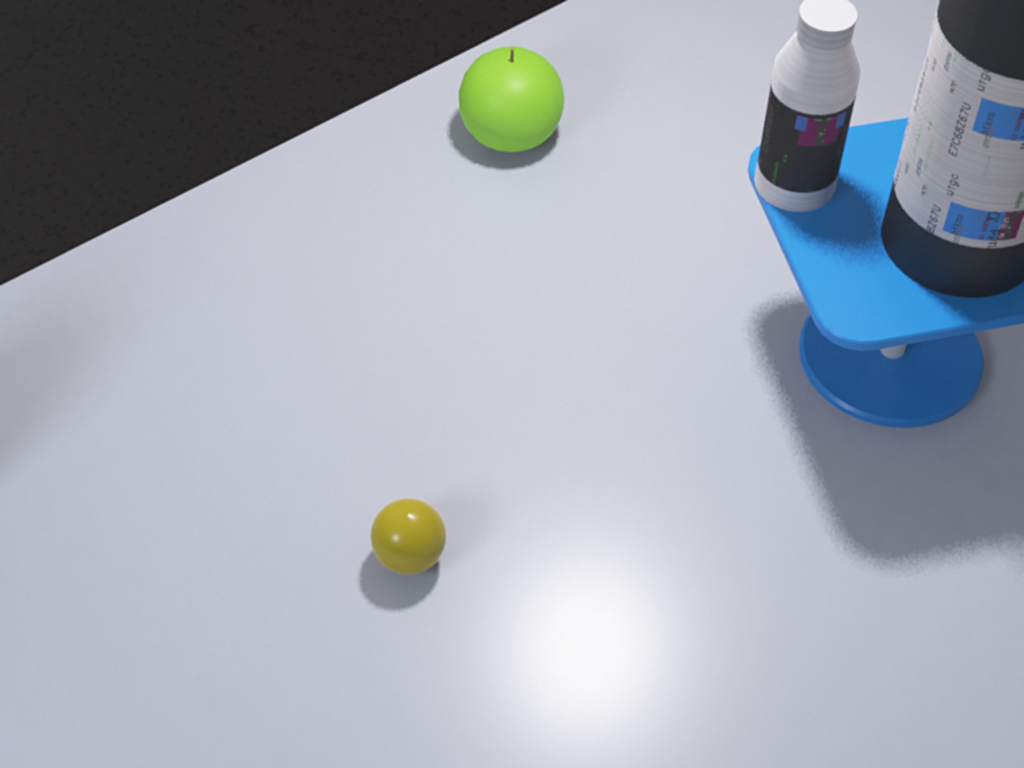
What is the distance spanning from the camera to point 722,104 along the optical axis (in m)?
1.23

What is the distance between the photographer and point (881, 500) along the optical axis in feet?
3.33

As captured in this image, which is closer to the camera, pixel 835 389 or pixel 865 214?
pixel 865 214

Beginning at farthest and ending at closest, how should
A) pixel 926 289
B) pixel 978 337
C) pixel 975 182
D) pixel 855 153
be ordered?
pixel 978 337 > pixel 855 153 > pixel 926 289 > pixel 975 182

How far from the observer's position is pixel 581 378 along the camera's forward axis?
1.07 metres

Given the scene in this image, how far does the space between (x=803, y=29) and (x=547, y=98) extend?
11.10 inches

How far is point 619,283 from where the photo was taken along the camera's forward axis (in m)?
1.12

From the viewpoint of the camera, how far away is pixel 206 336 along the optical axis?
3.566 feet

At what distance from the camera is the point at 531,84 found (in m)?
1.15

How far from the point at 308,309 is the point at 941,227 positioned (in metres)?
0.41

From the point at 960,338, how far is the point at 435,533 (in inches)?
14.45

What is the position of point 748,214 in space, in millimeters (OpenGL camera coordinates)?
(160, 114, -1161)

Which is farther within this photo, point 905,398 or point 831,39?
point 905,398

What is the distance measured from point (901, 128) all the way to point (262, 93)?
1.67 metres

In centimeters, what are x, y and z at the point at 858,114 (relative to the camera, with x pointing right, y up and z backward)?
(24.7, 19.2, -122.5)

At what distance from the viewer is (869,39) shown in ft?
4.19

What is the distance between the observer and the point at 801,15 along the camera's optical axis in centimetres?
90.2

